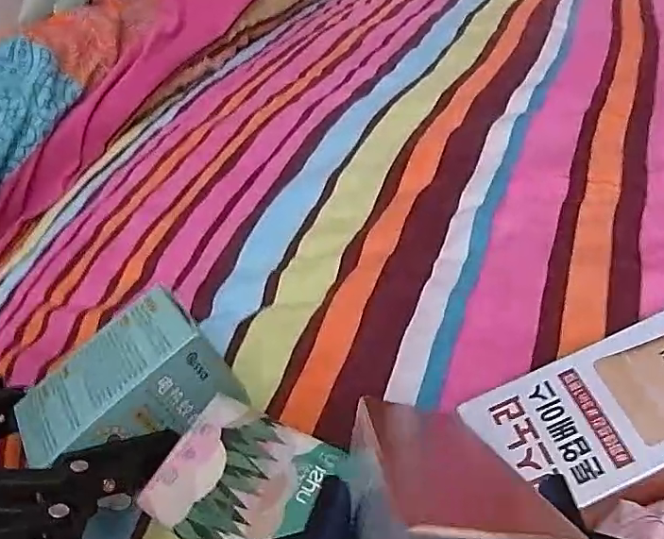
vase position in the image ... vase not found
relative depth the white carton seen at <623, 412> wrt the point at <465, 498> (meters) ... 0.044
the point at <526, 246> camera range (meters) ... 0.235
